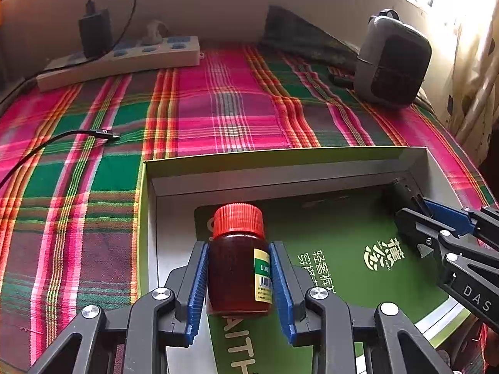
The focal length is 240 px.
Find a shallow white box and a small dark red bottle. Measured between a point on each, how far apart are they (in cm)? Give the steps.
Shallow white box: at (276, 178), depth ~ 16.1 cm
Small dark red bottle: at (238, 264), depth ~ 10.2 cm
Gap in the image plane ~ 4.9 cm
Depth gap = 16.1 - 10.2 = 5.9 cm
Straight-line distance = sqrt(gap in the image plane**2 + depth gap**2) = sqrt(4.9**2 + 5.9**2) = 7.7 cm
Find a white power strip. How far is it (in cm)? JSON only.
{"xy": [122, 62], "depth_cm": 26.4}
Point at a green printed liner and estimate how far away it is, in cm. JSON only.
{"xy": [334, 264], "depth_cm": 13.7}
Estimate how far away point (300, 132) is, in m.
0.221
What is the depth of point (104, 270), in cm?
12.2
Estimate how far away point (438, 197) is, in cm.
16.3
